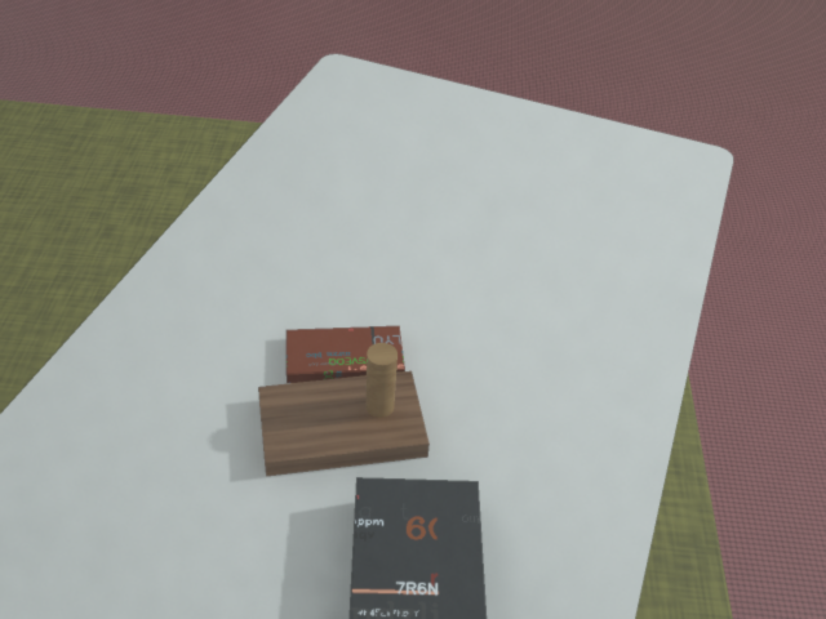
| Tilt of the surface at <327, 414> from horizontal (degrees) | 0 |
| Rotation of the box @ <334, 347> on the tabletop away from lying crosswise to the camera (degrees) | 6 |
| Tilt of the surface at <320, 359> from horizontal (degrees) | 0 |
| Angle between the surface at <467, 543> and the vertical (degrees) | 90 |
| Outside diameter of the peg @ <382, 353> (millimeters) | 16 |
